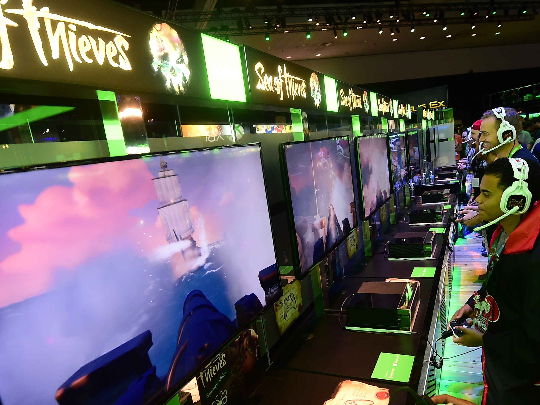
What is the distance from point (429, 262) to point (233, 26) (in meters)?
10.5

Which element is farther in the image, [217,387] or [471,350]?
[471,350]

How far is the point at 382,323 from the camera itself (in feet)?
6.85

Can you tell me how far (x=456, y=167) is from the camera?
9240 millimetres

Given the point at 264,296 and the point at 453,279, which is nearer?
the point at 264,296

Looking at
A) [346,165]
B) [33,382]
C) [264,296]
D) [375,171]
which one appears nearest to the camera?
[33,382]

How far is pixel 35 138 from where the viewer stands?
1.20 metres

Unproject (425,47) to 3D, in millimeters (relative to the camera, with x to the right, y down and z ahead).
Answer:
(6678, -6518, 17102)

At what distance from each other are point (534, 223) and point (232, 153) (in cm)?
141

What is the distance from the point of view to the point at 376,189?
3864mm

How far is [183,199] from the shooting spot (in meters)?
1.31

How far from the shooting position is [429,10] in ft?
40.2

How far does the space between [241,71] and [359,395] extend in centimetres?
175

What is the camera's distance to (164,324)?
1165mm

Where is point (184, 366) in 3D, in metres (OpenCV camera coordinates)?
(-0.29, 0.56, 1.23)

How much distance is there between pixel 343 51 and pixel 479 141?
11363 millimetres

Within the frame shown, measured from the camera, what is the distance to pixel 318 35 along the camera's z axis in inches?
520

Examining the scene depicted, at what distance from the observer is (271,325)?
207 cm

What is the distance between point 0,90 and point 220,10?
407 inches

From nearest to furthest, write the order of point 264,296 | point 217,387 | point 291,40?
point 217,387 < point 264,296 < point 291,40

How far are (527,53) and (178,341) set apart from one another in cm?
2120

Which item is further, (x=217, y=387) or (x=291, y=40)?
(x=291, y=40)

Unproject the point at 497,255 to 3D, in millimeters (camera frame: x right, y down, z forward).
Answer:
(1218, 292, 2018)
